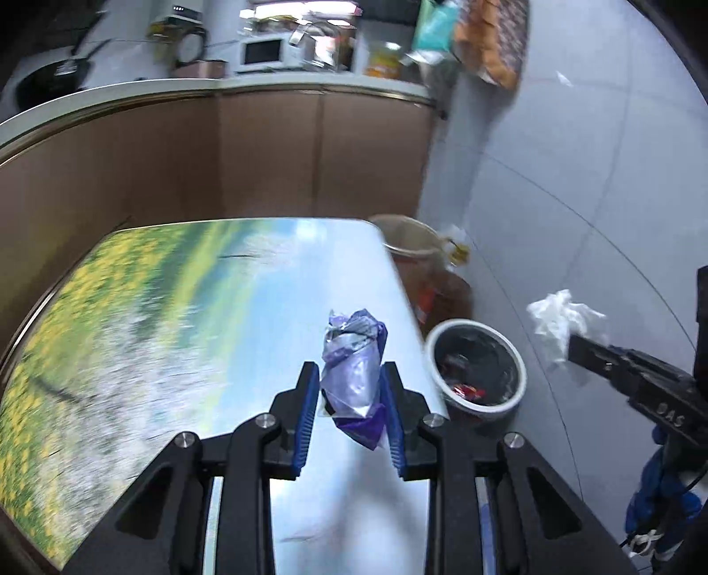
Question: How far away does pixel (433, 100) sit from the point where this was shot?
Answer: 81.9 cm

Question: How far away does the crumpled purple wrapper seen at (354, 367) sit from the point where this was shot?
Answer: 11.5 cm

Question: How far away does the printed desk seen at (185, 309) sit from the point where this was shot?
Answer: 28.7 cm

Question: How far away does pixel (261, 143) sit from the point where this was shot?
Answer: 96.5 cm

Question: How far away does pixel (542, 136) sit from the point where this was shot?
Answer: 45.4 cm

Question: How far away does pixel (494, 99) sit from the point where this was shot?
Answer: 64.7 cm

